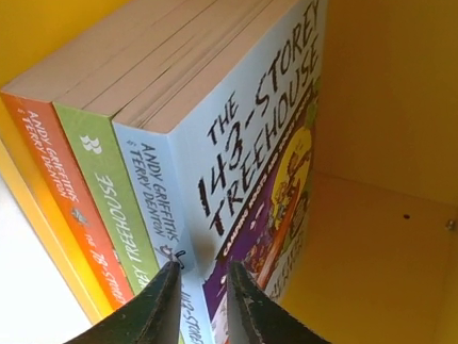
need to line the fingers up with the orange book, which way, left or right? left
How far forward must the end effector still travel before its fingertips draw level with the orange book (inches)? Just the number. 1.1
